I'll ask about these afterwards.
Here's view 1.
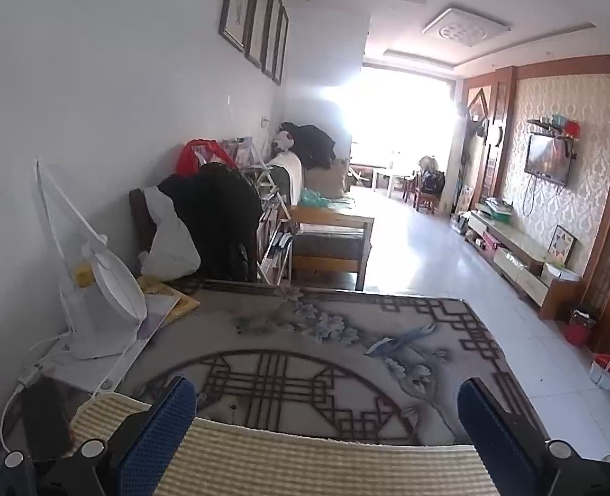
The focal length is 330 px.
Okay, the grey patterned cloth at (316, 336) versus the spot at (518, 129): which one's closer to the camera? The grey patterned cloth at (316, 336)
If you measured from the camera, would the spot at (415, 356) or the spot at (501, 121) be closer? The spot at (415, 356)
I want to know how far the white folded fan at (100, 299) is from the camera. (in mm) 500mm
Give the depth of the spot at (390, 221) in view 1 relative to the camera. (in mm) 4201mm
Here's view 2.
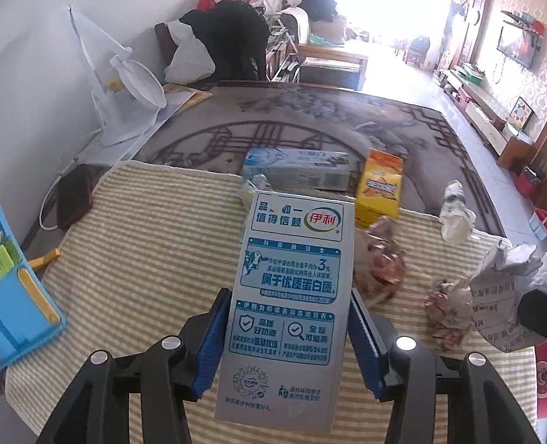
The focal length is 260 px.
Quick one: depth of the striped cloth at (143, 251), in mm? 300mm
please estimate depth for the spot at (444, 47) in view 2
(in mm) 2974mm
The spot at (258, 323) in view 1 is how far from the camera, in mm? 623mm
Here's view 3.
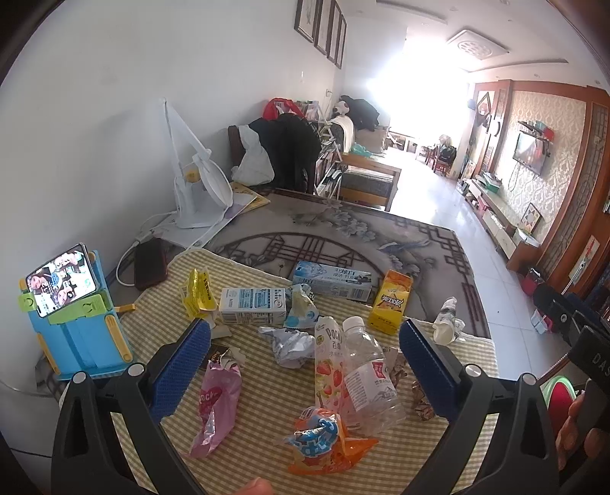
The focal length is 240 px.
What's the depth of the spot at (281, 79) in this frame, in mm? 1041mm
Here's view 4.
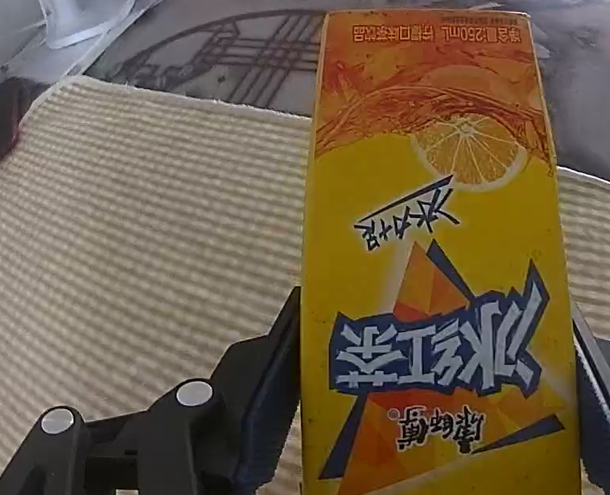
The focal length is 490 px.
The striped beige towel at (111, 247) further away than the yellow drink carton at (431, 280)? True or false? True
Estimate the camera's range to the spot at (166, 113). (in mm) 454mm
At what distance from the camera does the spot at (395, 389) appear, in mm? 90mm
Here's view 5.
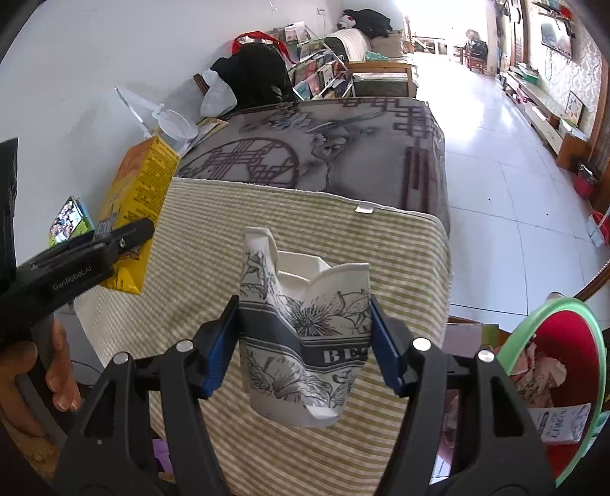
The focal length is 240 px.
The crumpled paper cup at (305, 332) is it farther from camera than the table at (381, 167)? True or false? False
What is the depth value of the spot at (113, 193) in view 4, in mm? 408mm
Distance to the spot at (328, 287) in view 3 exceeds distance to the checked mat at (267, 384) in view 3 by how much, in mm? 133mm
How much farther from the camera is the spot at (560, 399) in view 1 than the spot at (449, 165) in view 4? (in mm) 1166mm
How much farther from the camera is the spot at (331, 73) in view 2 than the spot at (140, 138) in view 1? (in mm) 937mm
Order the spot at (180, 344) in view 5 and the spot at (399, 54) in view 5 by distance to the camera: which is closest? The spot at (180, 344) in view 5
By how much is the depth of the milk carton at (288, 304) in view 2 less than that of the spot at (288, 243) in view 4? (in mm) 245mm
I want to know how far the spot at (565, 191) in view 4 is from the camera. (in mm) 326mm
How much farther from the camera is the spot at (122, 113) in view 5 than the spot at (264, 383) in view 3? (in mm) 234mm
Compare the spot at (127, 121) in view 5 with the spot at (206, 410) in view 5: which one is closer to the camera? The spot at (206, 410) in view 5
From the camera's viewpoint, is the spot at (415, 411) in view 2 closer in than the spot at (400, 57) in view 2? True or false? True
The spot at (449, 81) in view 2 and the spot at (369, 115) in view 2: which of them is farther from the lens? The spot at (449, 81) in view 2
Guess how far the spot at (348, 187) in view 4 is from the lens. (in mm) 104mm
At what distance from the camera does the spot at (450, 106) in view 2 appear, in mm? 2451mm
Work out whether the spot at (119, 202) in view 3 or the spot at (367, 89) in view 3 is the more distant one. The spot at (367, 89) in view 3
